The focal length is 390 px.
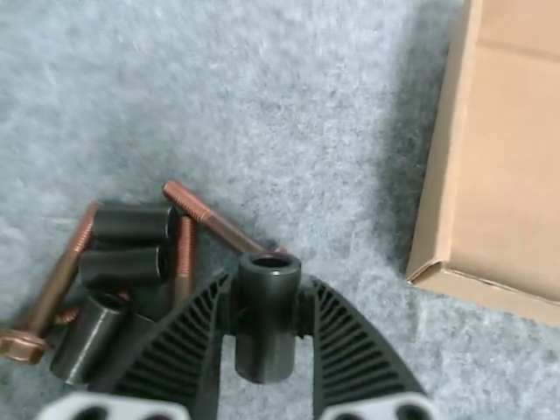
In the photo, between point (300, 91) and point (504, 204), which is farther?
point (300, 91)

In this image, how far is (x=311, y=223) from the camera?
0.19 m

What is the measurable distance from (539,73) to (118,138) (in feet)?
0.76

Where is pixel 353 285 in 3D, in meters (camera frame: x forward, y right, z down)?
(0.179, 0.028, 0.034)

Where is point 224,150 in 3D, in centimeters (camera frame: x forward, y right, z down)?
(20.4, -3.4, -3.1)

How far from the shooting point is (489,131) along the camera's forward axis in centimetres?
20.5

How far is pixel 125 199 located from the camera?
0.19m

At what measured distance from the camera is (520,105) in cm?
21.1

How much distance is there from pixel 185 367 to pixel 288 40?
0.20 m

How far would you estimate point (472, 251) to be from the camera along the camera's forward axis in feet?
0.60

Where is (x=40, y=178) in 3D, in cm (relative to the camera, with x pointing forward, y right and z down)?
(19.8, -12.5, -1.6)

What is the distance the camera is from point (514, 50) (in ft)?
0.73

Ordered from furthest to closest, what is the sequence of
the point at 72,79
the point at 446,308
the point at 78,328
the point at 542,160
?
the point at 72,79 > the point at 542,160 > the point at 446,308 > the point at 78,328

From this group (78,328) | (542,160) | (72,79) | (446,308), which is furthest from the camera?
(72,79)

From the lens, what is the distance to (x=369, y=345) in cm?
9.5

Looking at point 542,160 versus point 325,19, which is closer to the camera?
point 542,160

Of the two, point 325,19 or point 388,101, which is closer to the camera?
point 388,101

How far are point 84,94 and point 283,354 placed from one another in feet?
0.59

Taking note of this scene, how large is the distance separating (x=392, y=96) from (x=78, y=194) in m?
0.17

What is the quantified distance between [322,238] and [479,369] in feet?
0.28

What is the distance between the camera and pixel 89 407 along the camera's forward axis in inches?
2.71

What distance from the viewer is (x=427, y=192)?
0.582 ft
